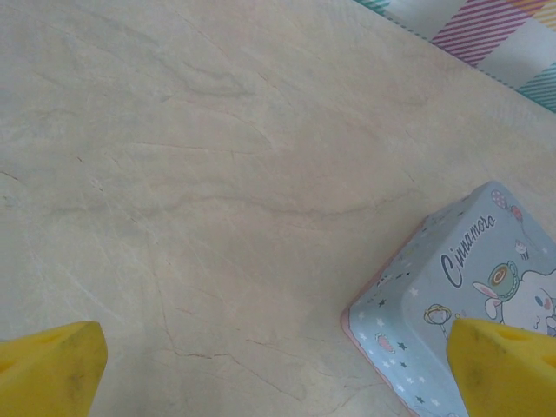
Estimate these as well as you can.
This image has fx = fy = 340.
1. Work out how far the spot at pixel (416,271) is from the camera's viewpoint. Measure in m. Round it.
Around 0.23 meters.
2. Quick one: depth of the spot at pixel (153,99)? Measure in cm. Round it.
I'd estimate 29 centimeters.
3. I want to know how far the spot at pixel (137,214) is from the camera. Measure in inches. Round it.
About 10 inches from the camera.
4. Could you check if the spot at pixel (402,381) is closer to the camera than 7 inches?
no
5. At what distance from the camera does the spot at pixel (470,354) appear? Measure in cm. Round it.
Around 8 centimeters.
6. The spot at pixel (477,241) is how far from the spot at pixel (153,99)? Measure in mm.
It comes to 282 millimeters.
